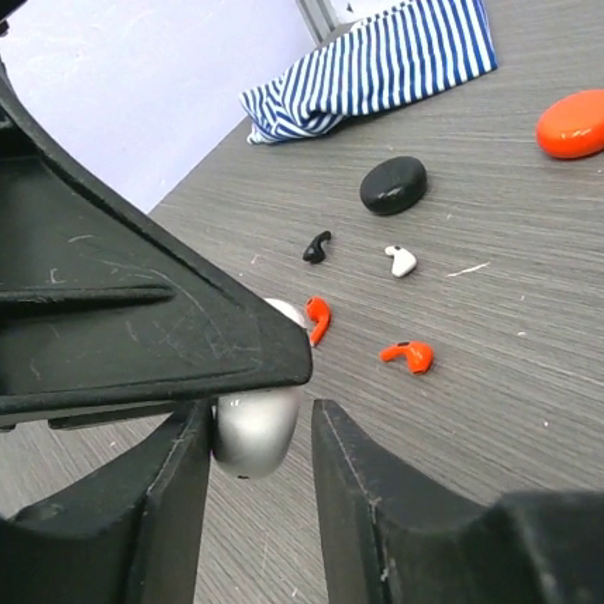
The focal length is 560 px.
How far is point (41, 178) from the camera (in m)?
0.12
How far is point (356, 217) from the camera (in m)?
0.42
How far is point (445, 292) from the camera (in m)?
0.32
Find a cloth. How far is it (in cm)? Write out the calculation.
Pixel: (421, 48)
Opposite edges: (245, 109), (488, 24)
Span in pixels = sqrt((488 - 245)**2 + (109 - 24)**2) = 257 px
Physical span ~ 25.0 cm
Depth = focal length * physical span / span in pixels = 560 * 25.0 / 257 = 54.5 cm
